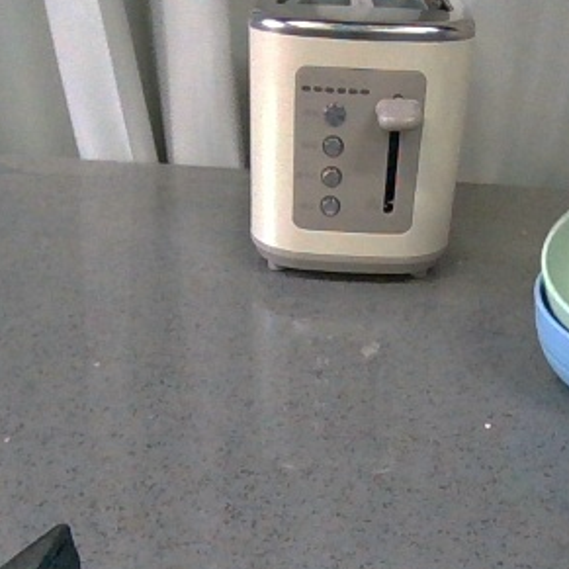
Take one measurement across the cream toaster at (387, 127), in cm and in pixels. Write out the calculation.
True size ≈ 14.4 cm
Edge pixels: (251, 123), (462, 130)
Size in pixels = √((462 - 251)² + (130 - 123)²) = 211 px
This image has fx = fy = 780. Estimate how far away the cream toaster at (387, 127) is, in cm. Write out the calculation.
Distance from the camera = focal length · true size / size in pixels = 780 · 14.4 / 211 = 53.2 cm
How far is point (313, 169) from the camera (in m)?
0.53
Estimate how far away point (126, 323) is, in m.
0.53
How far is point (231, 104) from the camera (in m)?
0.77
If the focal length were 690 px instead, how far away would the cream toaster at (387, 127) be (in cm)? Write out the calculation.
Distance from the camera = focal length · true size / size in pixels = 690 · 14.4 / 211 = 47.1 cm
